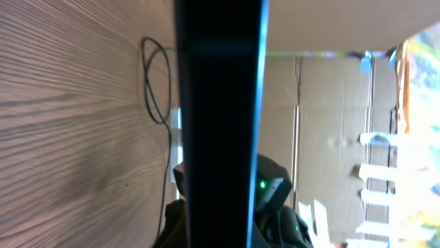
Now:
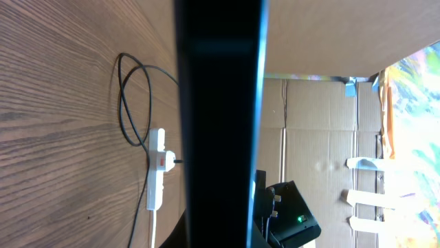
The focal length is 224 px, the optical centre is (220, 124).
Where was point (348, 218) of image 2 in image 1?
[360, 191]
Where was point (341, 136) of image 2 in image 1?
[355, 112]
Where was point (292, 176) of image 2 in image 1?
[305, 152]
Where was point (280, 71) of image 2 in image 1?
[293, 48]
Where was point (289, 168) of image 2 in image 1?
[302, 145]
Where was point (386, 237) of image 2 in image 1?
[397, 209]
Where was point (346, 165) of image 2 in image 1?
[359, 141]
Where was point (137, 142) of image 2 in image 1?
[160, 120]
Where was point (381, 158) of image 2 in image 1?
[395, 133]
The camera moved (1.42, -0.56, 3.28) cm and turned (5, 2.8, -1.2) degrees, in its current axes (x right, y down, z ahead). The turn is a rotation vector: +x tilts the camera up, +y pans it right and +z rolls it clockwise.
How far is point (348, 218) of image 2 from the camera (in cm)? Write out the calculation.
Match in image 1: (360, 191)
Lens distortion: small
Without the rotation = (360, 191) rotated by (-5, -2.8, 1.2) degrees = (348, 213)
Shift in y = 213 - 218 = -5 px, too small to triangulate
Depth by eye ≈ 93.1 cm
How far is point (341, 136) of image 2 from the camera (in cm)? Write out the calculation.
Match in image 1: (355, 112)
Lens distortion: small
Without the rotation = (355, 112) rotated by (-5, -2.8, 1.2) degrees = (340, 134)
Shift in y = 134 - 136 = -2 px, too small to triangulate
Depth by eye ≈ 94.0 cm
